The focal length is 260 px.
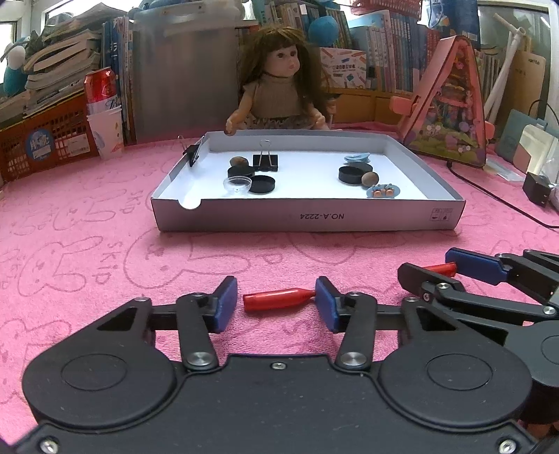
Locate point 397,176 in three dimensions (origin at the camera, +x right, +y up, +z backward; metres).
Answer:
(0.166, 0.061, -0.334)

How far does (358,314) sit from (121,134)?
0.531 m

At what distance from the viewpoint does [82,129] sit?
42.4 cm

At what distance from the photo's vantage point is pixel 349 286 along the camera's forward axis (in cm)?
17.8

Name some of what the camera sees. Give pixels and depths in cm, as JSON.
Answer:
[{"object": "doll", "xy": [280, 87], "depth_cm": 43.8}, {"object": "pink towel", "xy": [87, 258], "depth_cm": 19.2}, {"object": "red crayon", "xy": [276, 300], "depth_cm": 15.5}, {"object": "cardboard tray", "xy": [307, 220], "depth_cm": 22.0}]

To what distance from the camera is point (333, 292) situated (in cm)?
12.1

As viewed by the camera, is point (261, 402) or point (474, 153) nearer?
point (261, 402)

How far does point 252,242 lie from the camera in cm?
21.6

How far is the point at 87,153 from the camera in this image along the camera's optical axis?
0.453m

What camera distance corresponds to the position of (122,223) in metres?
0.239

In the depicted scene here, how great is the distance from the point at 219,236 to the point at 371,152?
12.13 inches

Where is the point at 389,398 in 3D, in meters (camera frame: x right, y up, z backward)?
(0.024, -0.039, -0.044)

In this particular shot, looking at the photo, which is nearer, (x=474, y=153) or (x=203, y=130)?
(x=474, y=153)

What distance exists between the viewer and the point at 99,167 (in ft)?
1.284

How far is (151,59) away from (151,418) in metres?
0.592

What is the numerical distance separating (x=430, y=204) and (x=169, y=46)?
55.1 centimetres

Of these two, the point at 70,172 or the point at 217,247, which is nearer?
the point at 217,247

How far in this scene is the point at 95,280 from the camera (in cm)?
17.2
